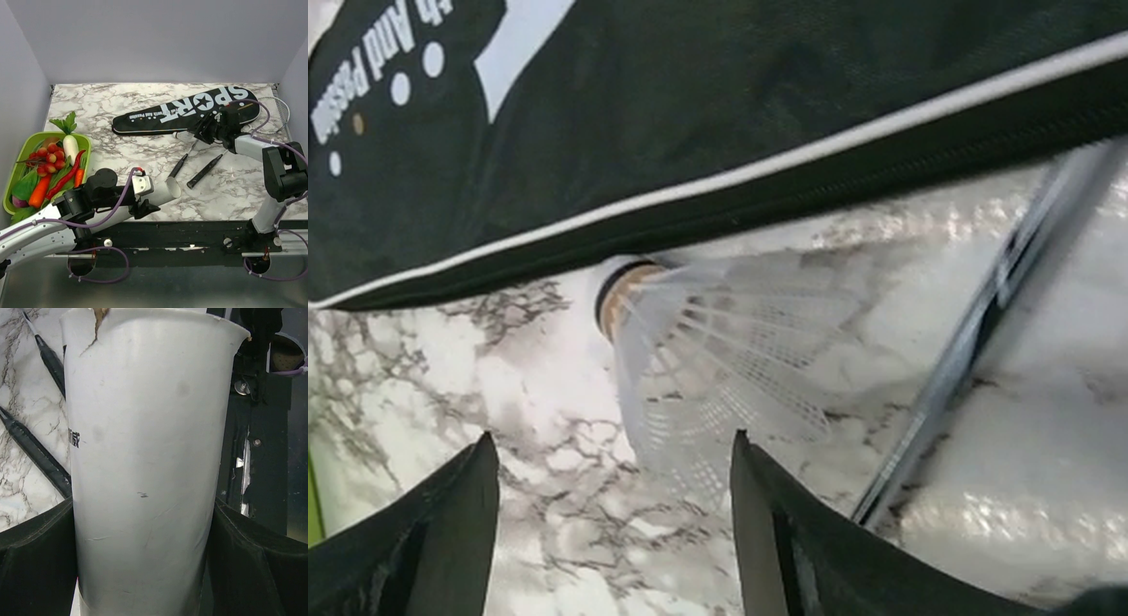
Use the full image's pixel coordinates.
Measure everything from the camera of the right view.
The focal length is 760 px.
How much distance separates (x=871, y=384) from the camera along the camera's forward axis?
0.188 m

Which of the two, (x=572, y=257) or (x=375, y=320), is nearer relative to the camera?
(x=572, y=257)

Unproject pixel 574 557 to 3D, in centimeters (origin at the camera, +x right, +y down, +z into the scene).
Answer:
(-5.6, 9.7, 28.8)

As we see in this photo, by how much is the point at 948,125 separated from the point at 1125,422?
0.066 meters

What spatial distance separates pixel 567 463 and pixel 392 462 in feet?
0.559

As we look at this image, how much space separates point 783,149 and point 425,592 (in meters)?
0.120

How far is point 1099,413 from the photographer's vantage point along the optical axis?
15.4 centimetres

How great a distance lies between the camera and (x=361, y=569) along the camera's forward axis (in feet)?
0.262

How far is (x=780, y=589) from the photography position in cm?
9.7

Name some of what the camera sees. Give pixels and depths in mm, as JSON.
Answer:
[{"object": "shuttlecock", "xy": [716, 366], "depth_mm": 222}]

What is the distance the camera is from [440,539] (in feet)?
0.327

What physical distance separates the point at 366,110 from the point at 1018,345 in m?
0.272

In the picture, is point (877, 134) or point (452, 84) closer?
point (877, 134)

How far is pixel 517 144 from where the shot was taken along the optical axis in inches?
9.77

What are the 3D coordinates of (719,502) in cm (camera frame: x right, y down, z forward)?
(0.0, 5.9, 22.9)

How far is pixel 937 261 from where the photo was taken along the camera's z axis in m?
0.173

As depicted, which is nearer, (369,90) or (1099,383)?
(1099,383)

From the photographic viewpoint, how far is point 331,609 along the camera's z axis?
0.068 meters
